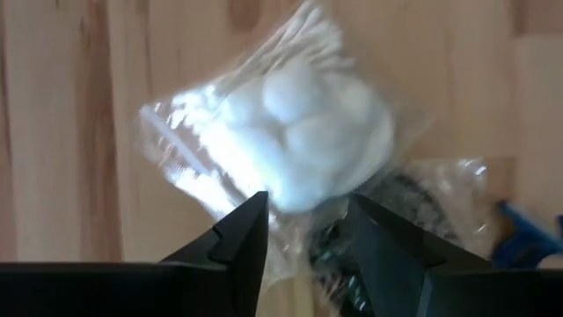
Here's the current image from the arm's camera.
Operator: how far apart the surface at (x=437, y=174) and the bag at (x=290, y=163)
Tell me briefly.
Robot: roughly 3.4 inches
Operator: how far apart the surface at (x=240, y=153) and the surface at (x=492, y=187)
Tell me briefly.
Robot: roughly 5.6 inches
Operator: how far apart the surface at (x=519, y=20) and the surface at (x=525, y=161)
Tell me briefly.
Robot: roughly 3.3 inches
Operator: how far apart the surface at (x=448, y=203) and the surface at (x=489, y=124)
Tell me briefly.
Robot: roughly 2.1 inches
